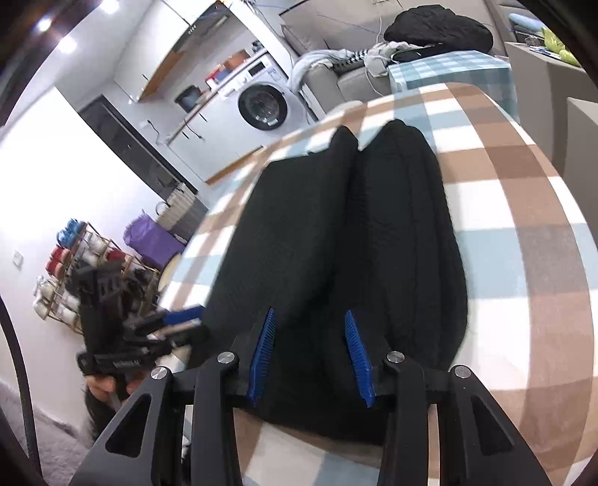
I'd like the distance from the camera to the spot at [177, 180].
2804 millimeters

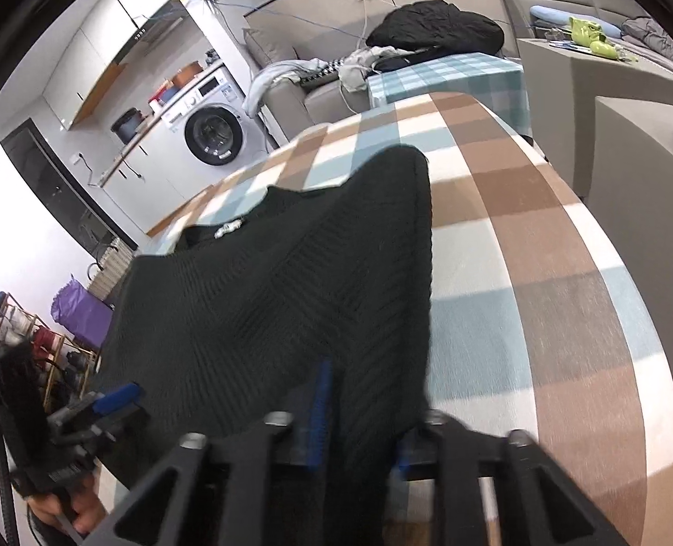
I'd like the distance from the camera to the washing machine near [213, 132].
1918 millimeters

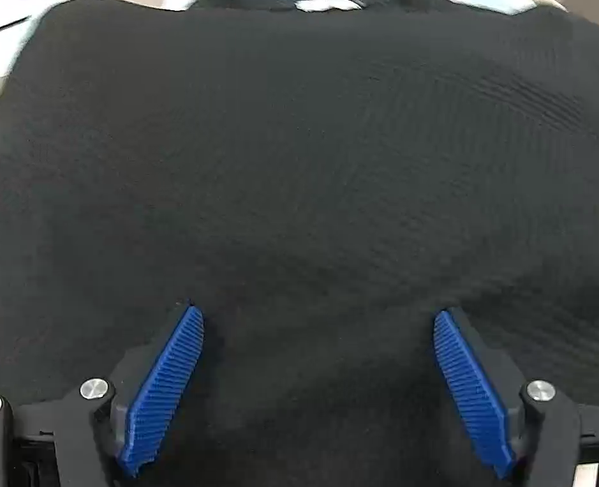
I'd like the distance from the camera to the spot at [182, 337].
101 millimeters

